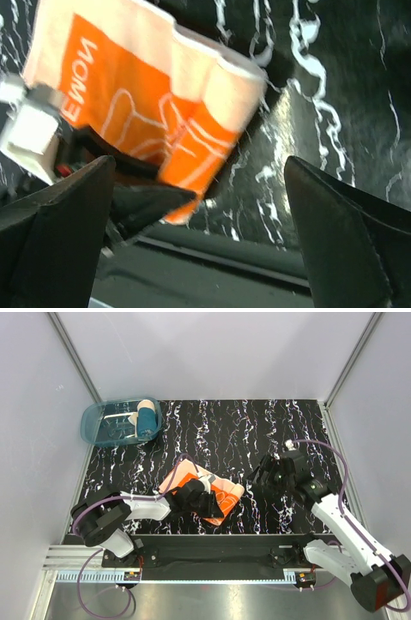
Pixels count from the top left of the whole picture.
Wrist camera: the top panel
- distance from fingertips to the orange towel at (140,83): 22.9 cm
